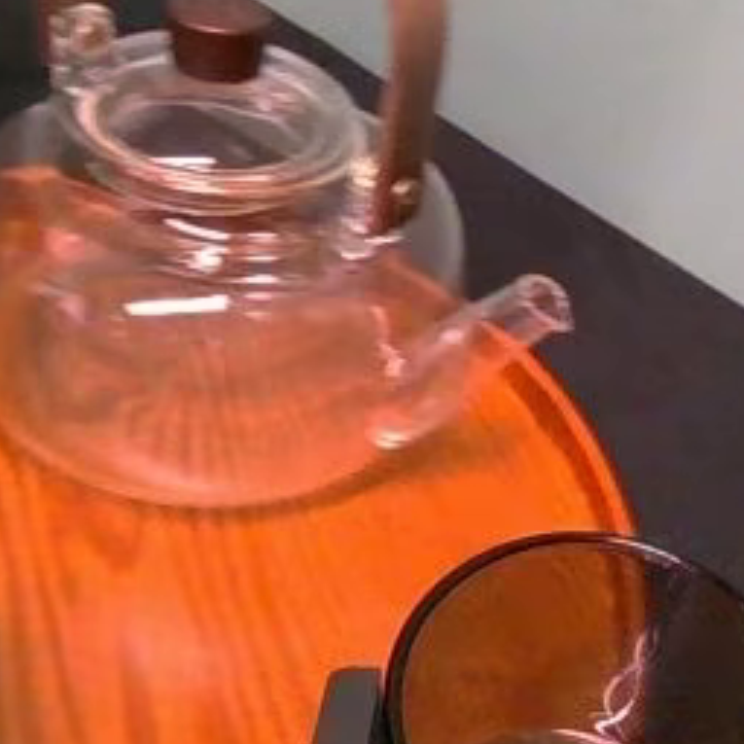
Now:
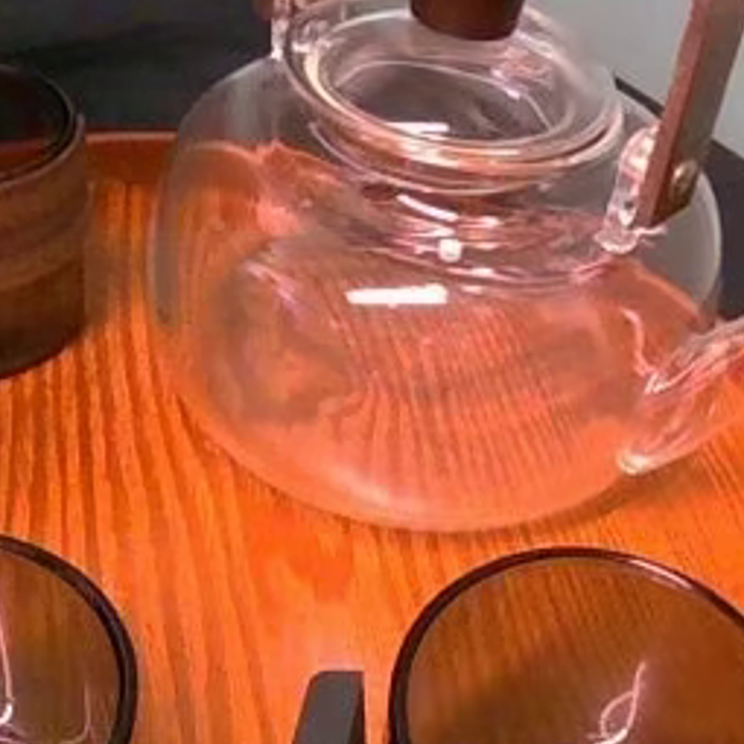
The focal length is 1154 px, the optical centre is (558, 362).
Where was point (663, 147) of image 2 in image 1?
[384, 169]
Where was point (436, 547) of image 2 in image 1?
[220, 521]
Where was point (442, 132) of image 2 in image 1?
[203, 164]
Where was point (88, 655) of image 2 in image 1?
out of view
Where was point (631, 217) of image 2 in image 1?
[366, 228]
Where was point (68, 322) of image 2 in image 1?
out of view
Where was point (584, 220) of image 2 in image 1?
[330, 233]
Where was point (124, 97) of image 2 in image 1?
out of view
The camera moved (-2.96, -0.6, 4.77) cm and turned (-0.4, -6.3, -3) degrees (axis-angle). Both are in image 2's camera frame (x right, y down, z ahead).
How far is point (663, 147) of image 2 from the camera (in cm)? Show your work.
Same point in image 1: (384, 169)
Lens distortion: small
Without the rotation = (384, 169) rotated by (0.4, 6.3, 3) degrees = (522, 157)
Parallax in x = 522 − 663 = -141 px
Pixels from centre = 522 − 558 = -36 px
Depth = (focal length × move right − pixels from centre × move ahead) / parallax = (1154 × (-2.96) − (-36) × 4.77) / (-141) = (-3415.84 − (-171.72)) / (-141) = -3244.12 / (-141) = 23.0 cm
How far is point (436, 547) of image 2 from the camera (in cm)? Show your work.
Same point in image 1: (220, 521)
Lens distortion: small
Without the rotation = (220, 521) rotated by (0.4, 6.3, 3) degrees = (347, 495)
Parallax in x = 347 − 436 = -89 px
Pixels from centre = 347 − 558 = -211 px
Depth = (focal length × move right − pixels from centre × move ahead) / parallax = (1154 × (-2.96) − (-211) × 4.77) / (-89) = (-3415.84 − (-1006.47)) / (-89) = -2409.37 / (-89) = 27.1 cm
